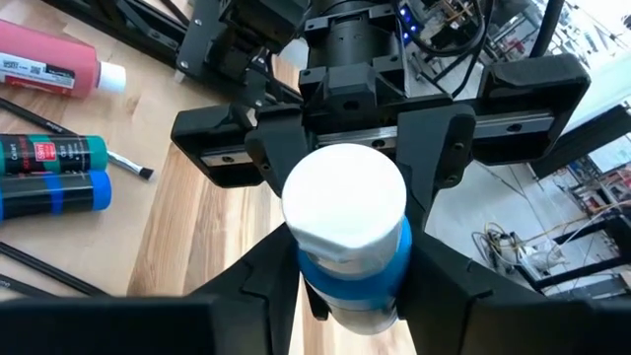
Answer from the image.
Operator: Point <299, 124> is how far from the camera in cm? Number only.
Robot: 14.4
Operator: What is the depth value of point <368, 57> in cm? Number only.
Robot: 15.5
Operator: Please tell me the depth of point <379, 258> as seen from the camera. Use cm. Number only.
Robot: 7.2
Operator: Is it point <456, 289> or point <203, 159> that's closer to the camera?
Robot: point <456, 289>
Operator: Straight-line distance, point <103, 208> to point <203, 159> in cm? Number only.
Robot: 14.2
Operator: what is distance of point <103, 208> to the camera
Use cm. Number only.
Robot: 25.8
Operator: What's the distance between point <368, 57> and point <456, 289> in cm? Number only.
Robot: 12.2
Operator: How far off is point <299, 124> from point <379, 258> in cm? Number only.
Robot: 8.6
